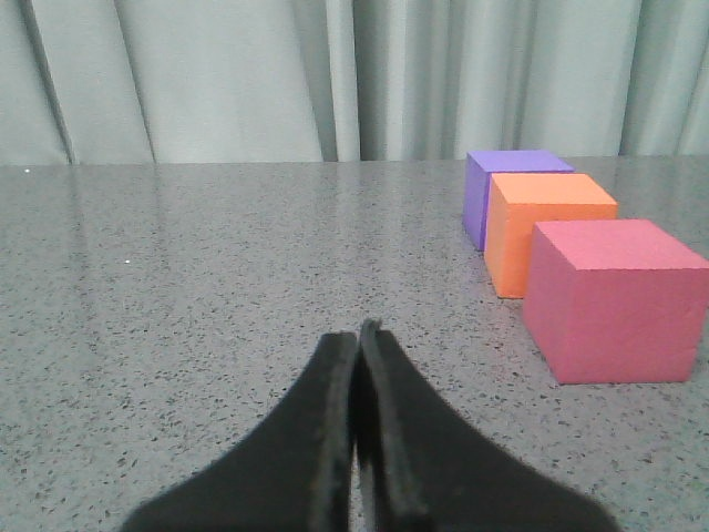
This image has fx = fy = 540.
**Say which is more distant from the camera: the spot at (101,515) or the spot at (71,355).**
spot at (71,355)

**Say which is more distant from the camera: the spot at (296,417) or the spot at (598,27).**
spot at (598,27)

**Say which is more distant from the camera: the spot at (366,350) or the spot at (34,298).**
spot at (34,298)

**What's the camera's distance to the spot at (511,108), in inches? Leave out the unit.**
26.3

